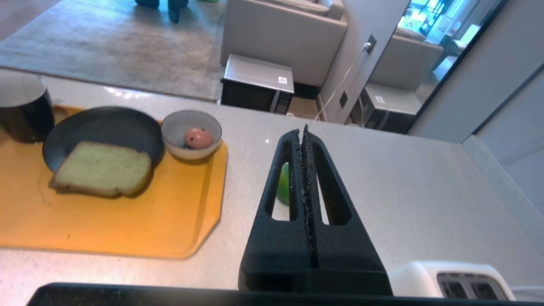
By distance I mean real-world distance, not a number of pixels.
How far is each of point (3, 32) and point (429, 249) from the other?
283.7 centimetres

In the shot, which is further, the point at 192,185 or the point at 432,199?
the point at 432,199

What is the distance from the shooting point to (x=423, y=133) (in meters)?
1.083

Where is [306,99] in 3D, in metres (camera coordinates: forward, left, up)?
(2.434, -0.287, 0.477)

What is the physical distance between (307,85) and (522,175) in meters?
1.836

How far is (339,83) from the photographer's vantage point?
78.13 inches

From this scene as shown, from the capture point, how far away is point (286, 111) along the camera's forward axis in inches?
78.89

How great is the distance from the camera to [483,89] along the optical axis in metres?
0.851

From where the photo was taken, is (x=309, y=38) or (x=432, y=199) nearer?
(x=432, y=199)

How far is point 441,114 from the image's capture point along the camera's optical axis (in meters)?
1.004

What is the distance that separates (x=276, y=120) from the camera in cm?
71.6

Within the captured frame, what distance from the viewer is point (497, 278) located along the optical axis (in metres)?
0.344

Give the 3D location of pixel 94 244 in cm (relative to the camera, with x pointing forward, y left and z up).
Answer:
(40.5, 26.8, -13.7)

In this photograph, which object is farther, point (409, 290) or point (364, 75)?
point (364, 75)

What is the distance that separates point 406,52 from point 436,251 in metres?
1.980

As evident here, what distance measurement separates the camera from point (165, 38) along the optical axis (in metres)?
2.435

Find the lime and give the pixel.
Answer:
(284,183)

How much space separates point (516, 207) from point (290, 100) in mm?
1440
